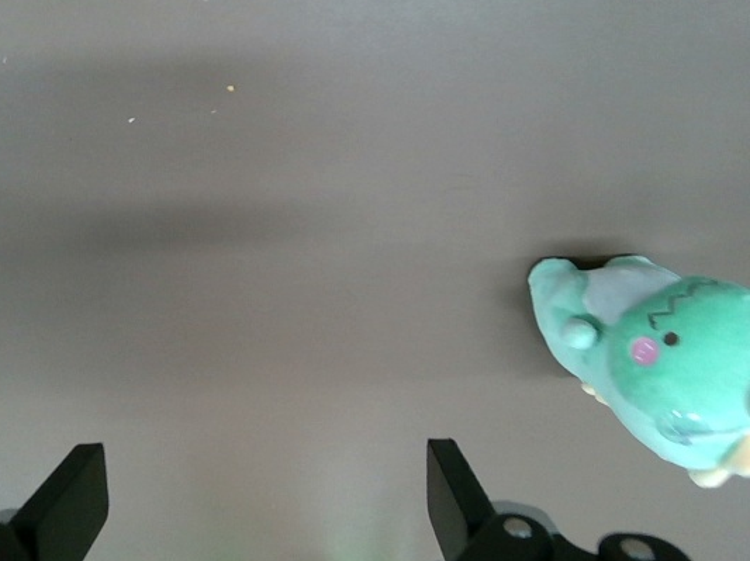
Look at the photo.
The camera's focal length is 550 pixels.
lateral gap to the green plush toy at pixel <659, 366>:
23 cm to the right
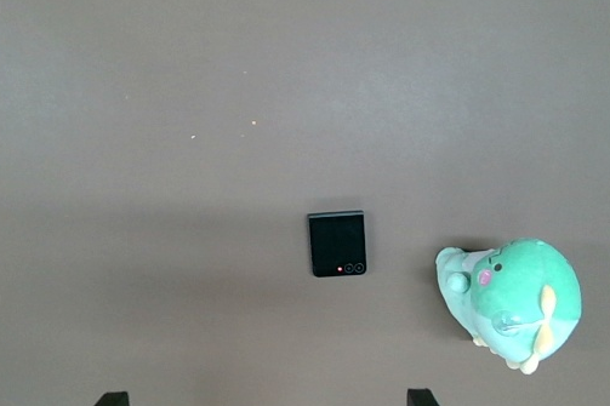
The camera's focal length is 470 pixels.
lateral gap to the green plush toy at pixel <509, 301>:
21 cm to the right
